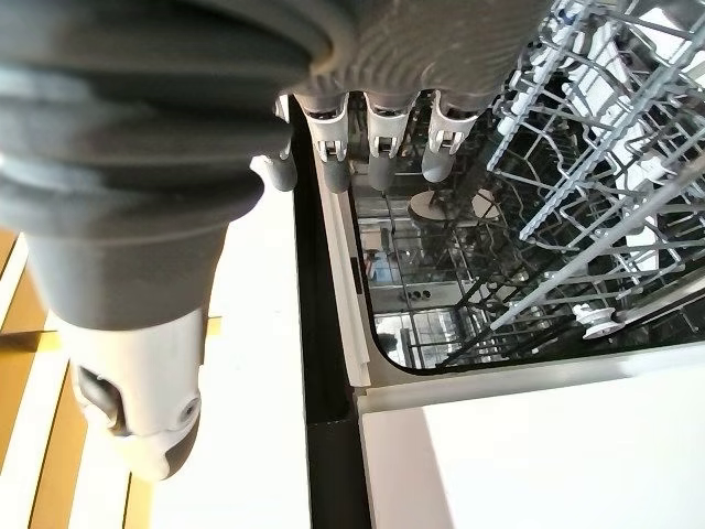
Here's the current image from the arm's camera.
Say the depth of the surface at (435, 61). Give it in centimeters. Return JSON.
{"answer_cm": 7.4}

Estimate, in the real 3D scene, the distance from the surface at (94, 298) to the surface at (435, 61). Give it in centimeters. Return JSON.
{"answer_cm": 7.9}

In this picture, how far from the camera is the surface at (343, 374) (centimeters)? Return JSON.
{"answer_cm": 20.2}

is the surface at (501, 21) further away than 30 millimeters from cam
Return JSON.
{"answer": true}

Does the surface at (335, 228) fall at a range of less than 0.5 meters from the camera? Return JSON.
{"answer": true}

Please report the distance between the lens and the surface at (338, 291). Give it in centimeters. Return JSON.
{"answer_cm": 21.8}

